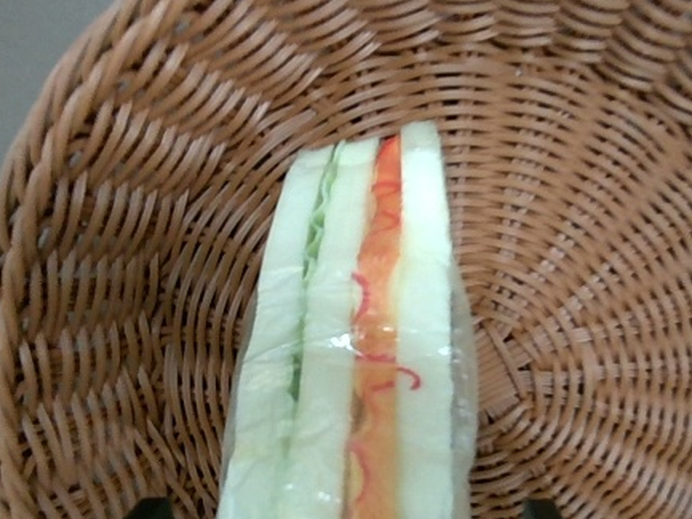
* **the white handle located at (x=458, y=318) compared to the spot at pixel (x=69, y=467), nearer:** White handle not visible
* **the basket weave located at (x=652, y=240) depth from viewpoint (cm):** 19.9
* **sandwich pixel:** (x=353, y=401)
